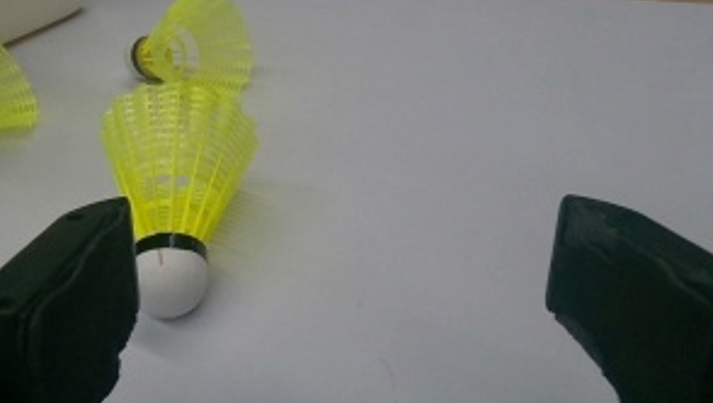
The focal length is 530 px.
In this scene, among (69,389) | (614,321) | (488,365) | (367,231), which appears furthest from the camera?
(367,231)

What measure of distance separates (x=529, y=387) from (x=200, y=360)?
0.338ft

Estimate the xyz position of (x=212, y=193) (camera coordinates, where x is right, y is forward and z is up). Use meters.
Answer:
(-0.054, 0.193, 0.003)

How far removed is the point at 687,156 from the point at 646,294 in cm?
21.3

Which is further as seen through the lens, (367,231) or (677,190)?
(677,190)

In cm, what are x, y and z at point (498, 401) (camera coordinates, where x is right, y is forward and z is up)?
(4.1, 16.2, -5.9)

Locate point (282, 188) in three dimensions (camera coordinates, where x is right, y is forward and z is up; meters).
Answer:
(-0.034, 0.240, 0.006)

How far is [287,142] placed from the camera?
0.270 meters

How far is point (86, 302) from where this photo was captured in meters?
0.070

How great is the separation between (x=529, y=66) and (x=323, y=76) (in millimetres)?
126

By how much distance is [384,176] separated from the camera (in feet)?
0.812

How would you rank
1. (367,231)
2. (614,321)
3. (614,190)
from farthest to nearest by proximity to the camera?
(614,190) → (367,231) → (614,321)

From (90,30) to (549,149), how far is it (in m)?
0.355

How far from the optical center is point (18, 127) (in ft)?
0.931

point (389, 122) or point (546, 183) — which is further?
point (389, 122)

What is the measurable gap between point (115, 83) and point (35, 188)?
0.111 meters

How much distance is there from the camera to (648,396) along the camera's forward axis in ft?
0.270

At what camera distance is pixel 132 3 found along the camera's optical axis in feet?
1.472

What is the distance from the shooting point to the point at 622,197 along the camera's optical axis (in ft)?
0.776

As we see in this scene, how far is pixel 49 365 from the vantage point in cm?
6.0

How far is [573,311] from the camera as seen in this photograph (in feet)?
0.320

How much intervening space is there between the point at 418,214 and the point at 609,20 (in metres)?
0.257

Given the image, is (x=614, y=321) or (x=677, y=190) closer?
(x=614, y=321)
